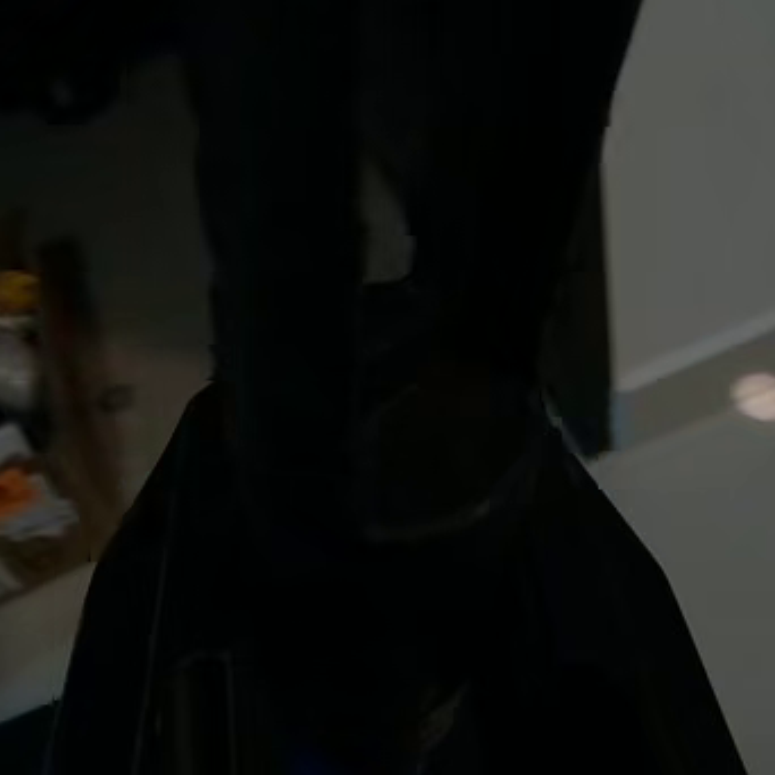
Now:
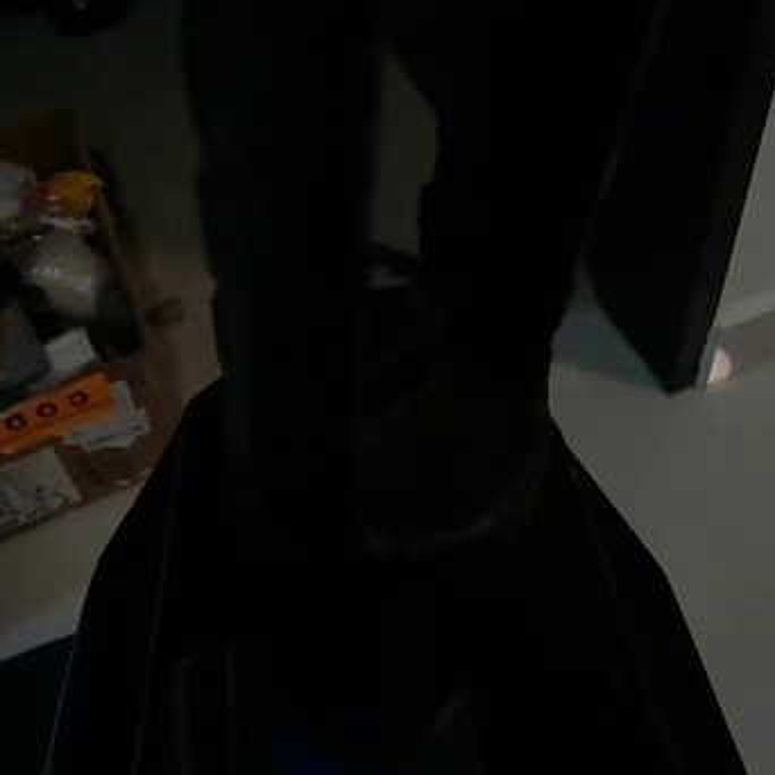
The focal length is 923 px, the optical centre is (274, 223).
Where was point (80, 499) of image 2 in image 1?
[20, 586]
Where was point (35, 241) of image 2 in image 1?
out of view
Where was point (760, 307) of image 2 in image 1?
[662, 368]
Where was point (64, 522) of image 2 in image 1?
[11, 606]
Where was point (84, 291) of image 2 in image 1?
[20, 385]
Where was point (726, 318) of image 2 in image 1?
[626, 382]
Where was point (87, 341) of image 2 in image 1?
[20, 433]
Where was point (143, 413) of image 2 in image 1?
[68, 502]
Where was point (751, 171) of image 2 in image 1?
[604, 242]
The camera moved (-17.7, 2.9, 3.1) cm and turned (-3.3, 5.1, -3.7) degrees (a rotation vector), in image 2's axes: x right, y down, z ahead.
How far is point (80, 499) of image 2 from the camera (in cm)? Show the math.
Same point in image 1: (20, 586)
Lens distortion: small
Corrected for the turn = (20, 586) rotated by (3.3, -5.1, 3.7) degrees = (-86, 516)
Shift in x = -86 - 80 = -166 px
Pixels from centre = -86 - 274 = -360 px
Depth = (focal length * move right - pixels from centre * move ahead) / shift = (923 * (-17.7) - (-360) * 3.1) / (-166) = (-16337.1 - (-1116)) / (-166) = -15221.1 / (-166) = 91.7 cm
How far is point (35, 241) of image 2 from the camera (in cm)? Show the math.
Same point in image 1: out of view, so can't triangulate
Depth by eye ~ 96.4 cm
